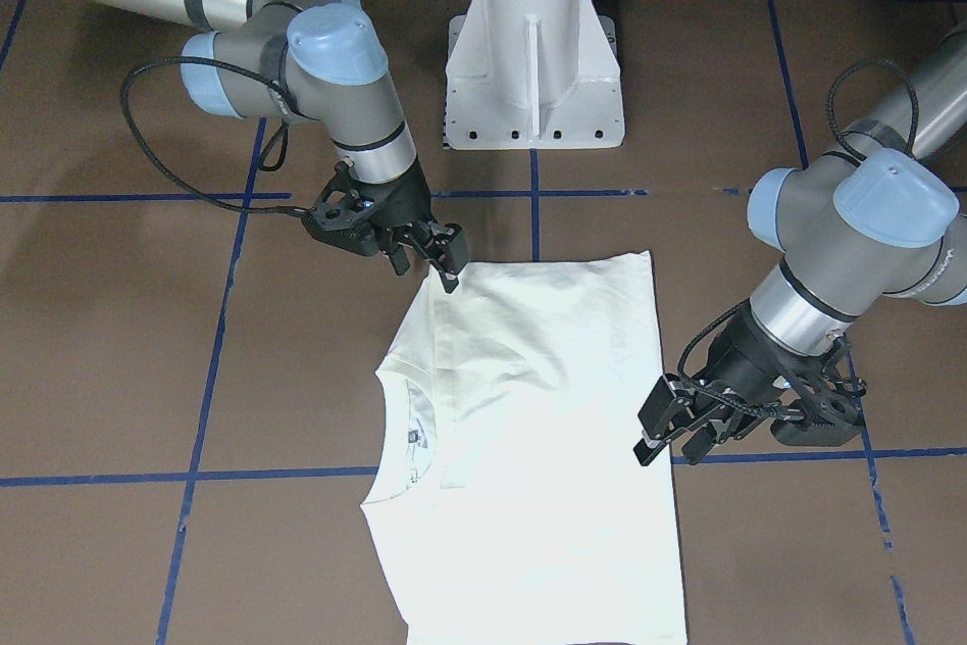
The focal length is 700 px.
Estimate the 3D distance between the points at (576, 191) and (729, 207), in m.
0.220
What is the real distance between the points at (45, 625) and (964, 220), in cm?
96.8
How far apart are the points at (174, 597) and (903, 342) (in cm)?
91.9
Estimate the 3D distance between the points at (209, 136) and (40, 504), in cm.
54.4
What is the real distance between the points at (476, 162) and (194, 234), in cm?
39.4
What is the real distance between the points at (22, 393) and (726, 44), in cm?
110.1
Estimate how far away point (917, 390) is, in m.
0.894
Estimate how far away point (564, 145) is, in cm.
102.5
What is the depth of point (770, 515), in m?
0.819
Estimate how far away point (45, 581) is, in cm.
75.6
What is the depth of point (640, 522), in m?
0.800
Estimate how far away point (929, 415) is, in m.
0.886
